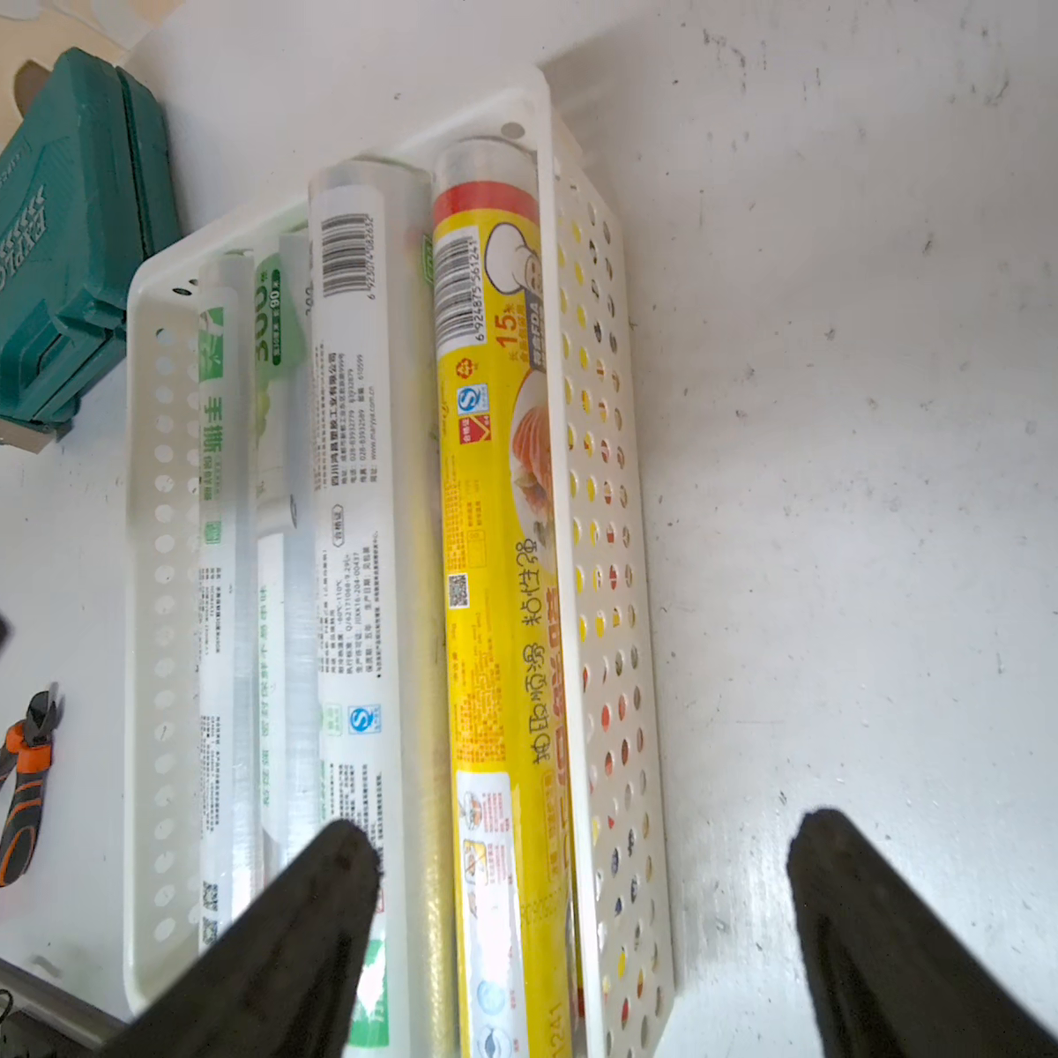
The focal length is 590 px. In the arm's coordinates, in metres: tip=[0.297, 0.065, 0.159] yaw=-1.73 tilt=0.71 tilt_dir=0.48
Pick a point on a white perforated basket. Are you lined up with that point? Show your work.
White perforated basket: pixel (614, 784)
Where the gripper would land if lowered straight down: (745, 695)
Gap right in the picture ≈ -0.033 m
Gap up in the picture ≈ -0.022 m
Picture right, in the arm's axes = (cos(yaw), sin(yaw)) = (cos(-1.73), sin(-1.73)) = (-0.159, -0.987)
Picture up, in the arm's axes = (-sin(yaw), cos(yaw)) = (0.987, -0.159)
Move = gap right × picture right + gap up × picture up = -0.033 × (-0.159, -0.987) + (-0.022) × (0.987, -0.159) = (-0.016, 0.036) m
Target = tip + move = (0.297, 0.065) + (-0.016, 0.036) = (0.281, 0.101) m
Distance to move = √((-0.016)² + 0.036²) = 0.039 m
Lined up (within 0.02 m)? 0.039 ≥ 0.02, so no
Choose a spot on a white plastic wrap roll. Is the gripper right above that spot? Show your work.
White plastic wrap roll: pixel (384, 751)
Where the gripper would land if lowered straight down: (745, 695)
Gap right in the picture ≈ -0.105 m
Gap up in the picture ≈ -0.015 m
Picture right, in the arm's axes = (cos(yaw), sin(yaw)) = (cos(-1.73), sin(-1.73)) = (-0.159, -0.987)
Picture up, in the arm's axes = (-sin(yaw), cos(yaw)) = (0.987, -0.159)
Move = gap right × picture right + gap up × picture up = -0.105 × (-0.159, -0.987) + (-0.015) × (0.987, -0.159) = (0.002, 0.106) m
Target = tip + move = (0.297, 0.065) + (0.002, 0.106) = (0.299, 0.171) m
Distance to move = √(0.002² + 0.106²) = 0.106 m
Lined up (within 0.02 m)? 0.106 ≥ 0.02, so no
